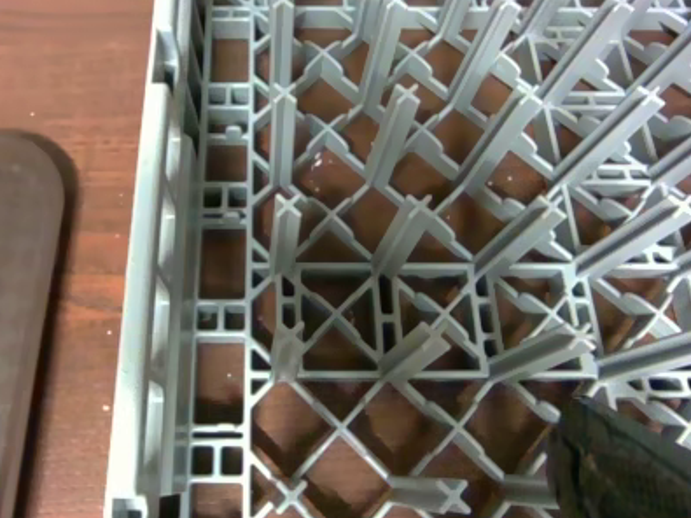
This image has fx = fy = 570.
Along the viewing direction, how far away is the rack at pixel x=443, y=279? I need it in inches.
12.1 inches
Find the real distance, not the image one, between point x=394, y=294 and the rack at pixel x=443, y=279. I need it in inches.
1.1 inches
I need to know which is nearer the camera, point x=504, y=457 or point x=403, y=182.
point x=504, y=457
What's the z-distance of point x=649, y=226 from the camera? I need it in inches.
10.4 inches
depth from camera for point x=350, y=133
I need it in inches.
13.3 inches
please estimate depth for point x=168, y=422
I need it in inches.
8.7 inches
